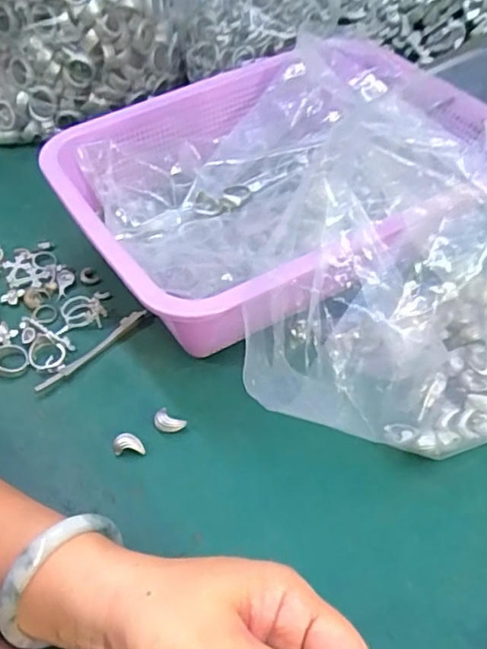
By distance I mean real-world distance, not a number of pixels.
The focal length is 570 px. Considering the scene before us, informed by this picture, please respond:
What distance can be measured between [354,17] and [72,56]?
0.393 meters

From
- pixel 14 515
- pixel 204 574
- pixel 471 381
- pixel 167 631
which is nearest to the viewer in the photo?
pixel 167 631

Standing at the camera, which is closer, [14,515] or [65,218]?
[14,515]

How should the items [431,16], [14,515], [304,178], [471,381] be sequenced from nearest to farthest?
1. [14,515]
2. [471,381]
3. [304,178]
4. [431,16]

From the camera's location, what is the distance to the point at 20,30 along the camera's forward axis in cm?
51.9

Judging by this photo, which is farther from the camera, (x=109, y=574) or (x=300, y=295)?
(x=300, y=295)

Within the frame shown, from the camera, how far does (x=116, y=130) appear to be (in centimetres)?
46.0

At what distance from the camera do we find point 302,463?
1.166ft

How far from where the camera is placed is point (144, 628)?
0.193m

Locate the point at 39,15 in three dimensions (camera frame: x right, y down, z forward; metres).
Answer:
(-0.173, -0.254, 0.508)

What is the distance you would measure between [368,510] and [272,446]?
0.226ft

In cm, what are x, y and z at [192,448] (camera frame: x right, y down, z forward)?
(-3.3, 8.0, 35.8)

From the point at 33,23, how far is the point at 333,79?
25.6 cm

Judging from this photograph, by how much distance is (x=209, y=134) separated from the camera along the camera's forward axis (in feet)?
1.646

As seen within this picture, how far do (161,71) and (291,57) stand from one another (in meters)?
0.133

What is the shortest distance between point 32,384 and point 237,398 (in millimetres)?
142

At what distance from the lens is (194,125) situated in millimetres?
495

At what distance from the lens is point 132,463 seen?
34.7 cm

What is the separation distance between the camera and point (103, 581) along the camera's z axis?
0.697 feet

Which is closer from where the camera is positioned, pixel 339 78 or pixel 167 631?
pixel 167 631

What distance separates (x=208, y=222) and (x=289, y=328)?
0.155 meters

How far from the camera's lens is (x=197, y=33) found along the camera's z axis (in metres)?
0.587

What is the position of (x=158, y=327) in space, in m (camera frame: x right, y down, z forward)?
(-0.063, 0.004, 0.424)
